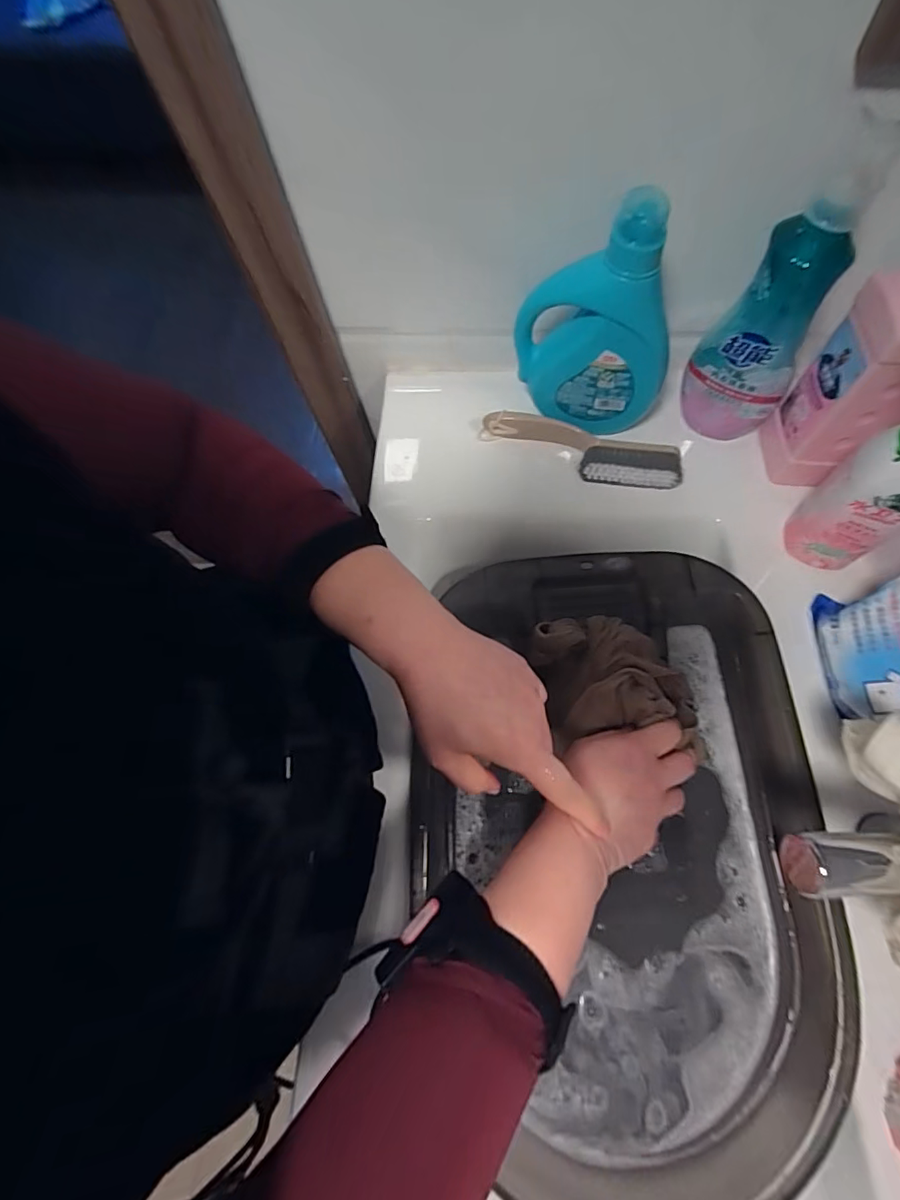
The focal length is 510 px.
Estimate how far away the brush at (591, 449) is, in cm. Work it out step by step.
Opposite edges: (479, 430), (683, 476)
Physical size across the line of sight ≈ 22.2 cm
Size in pixels = √((683 − 479)² + (476 − 430)²) = 209 px
Distance from the camera = focal length × physical size / size in pixels = 510 × 22.2 / 209 = 54.2 cm
